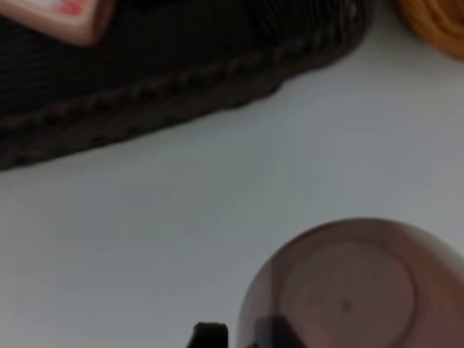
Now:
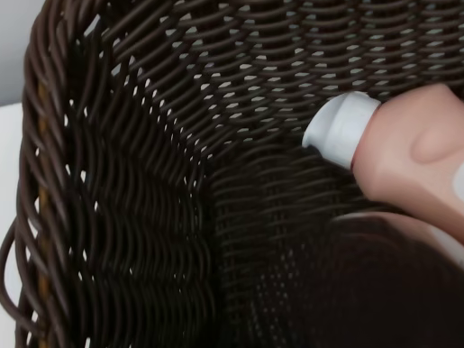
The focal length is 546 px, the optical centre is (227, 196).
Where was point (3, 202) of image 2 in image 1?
out of view
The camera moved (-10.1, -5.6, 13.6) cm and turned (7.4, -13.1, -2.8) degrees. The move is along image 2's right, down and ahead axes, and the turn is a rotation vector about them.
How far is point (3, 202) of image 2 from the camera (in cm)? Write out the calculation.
Match in image 1: out of view, so can't triangulate
Depth ≈ 28.9 cm
